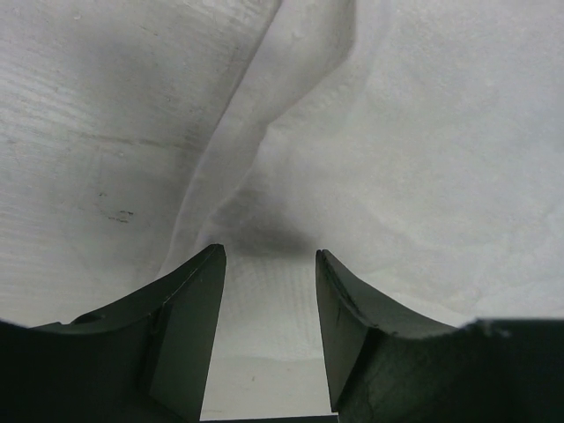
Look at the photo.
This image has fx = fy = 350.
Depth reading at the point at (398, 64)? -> 15.3 cm.
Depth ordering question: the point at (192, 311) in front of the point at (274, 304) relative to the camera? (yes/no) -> Yes.
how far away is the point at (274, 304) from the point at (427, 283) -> 10.7 cm.
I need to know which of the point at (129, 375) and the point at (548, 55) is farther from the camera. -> The point at (548, 55).
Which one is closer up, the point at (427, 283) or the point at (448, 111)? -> The point at (448, 111).
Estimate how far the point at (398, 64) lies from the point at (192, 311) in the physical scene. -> 13.3 cm.
